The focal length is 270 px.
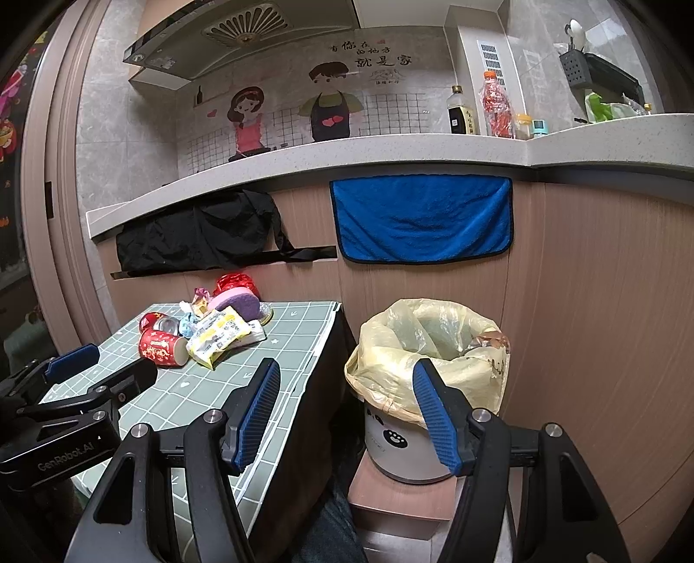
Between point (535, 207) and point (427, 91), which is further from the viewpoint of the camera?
point (427, 91)

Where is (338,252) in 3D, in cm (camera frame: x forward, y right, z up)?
(53.9, -1.4, 8.4)

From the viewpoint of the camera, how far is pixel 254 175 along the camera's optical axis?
1.588ft

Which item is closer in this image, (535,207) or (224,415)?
(224,415)

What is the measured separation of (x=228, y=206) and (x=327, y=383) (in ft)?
1.397

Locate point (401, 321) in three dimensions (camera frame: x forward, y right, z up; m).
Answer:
(0.452, 0.095, -0.049)

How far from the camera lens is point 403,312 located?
1.545 ft

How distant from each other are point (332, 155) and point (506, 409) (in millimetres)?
721

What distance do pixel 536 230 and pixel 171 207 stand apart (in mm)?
856

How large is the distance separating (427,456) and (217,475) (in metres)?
0.414

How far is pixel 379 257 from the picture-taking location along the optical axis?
1.702ft

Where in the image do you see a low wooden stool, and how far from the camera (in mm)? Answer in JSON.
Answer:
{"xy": [399, 498], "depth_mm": 396}

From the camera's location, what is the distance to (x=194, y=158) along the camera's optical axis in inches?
41.87

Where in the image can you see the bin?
(430,351)

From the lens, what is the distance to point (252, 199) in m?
0.507

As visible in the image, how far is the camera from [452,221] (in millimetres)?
468

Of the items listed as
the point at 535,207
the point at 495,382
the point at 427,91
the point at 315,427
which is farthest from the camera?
the point at 427,91

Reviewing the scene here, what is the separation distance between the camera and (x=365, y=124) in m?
0.910

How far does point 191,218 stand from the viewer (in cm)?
55.4
